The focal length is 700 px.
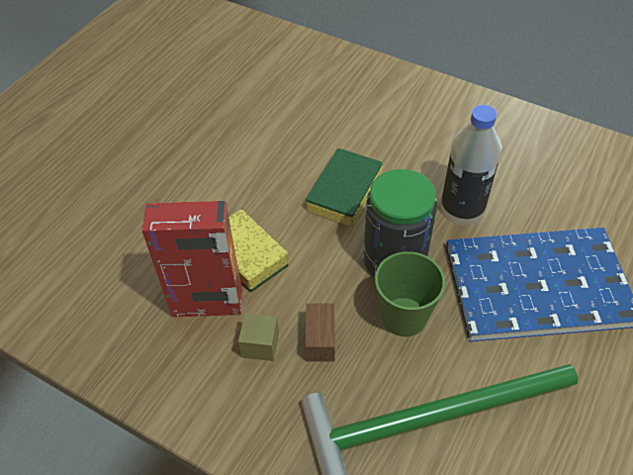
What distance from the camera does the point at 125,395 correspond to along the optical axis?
841 mm

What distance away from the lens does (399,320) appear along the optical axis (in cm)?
84.1

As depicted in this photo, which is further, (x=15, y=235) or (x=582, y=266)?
(x=15, y=235)

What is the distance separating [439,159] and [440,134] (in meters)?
0.056

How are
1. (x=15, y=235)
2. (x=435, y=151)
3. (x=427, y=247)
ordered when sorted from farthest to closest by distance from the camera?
(x=435, y=151), (x=15, y=235), (x=427, y=247)

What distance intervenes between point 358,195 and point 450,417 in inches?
13.34

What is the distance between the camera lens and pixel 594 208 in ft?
3.295

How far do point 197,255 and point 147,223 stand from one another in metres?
0.069

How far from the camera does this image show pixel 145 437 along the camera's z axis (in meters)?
0.815

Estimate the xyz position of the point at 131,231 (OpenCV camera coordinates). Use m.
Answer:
(-0.263, -0.009, 0.994)

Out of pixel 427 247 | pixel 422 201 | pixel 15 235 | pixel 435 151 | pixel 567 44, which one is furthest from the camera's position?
pixel 567 44

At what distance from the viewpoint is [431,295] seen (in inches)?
34.28

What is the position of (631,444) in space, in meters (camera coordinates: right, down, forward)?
(0.357, 0.235, 0.794)

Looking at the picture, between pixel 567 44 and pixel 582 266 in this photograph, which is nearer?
pixel 582 266

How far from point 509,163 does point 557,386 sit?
1.227 ft

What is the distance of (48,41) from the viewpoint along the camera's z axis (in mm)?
2423

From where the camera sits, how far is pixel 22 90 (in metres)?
1.182

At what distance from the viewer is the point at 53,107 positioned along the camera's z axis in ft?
3.788

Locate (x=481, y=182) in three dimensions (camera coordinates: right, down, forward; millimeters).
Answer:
(216, -72, 918)

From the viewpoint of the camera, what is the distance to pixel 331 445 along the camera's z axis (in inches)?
30.42

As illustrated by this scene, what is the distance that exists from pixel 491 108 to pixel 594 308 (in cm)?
28.3

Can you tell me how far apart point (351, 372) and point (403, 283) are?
0.132m
